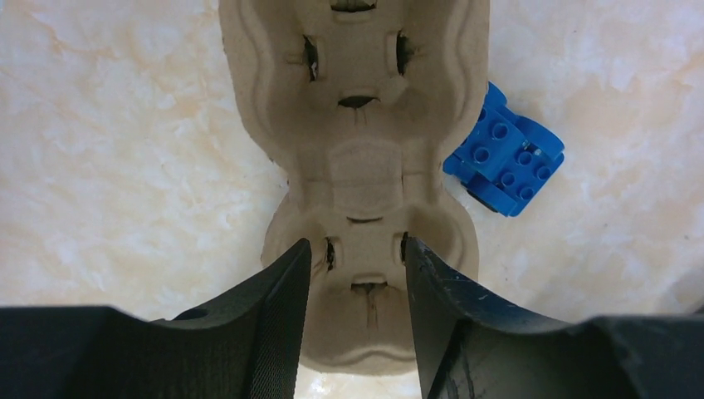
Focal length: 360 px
Which lies at the greater depth: the spot at pixel (13, 148) or the spot at pixel (627, 310)?
=> The spot at pixel (627, 310).
Which lies at the greater depth: the spot at pixel (584, 283) or the spot at pixel (337, 145)?
=> The spot at pixel (584, 283).
camera to the spot at pixel (384, 287) distance pls
=> 22 cm.
I'd like the distance from the camera to the spot at pixel (119, 179).
=> 24 cm.
The spot at pixel (645, 155) — depth?
=> 24 cm.
Distance from the spot at pixel (627, 310) to the spot at pixel (645, 155)?
=> 12 cm.
Tell me the distance between the spot at pixel (119, 179) and the spot at pixel (584, 283).
=> 34 cm.
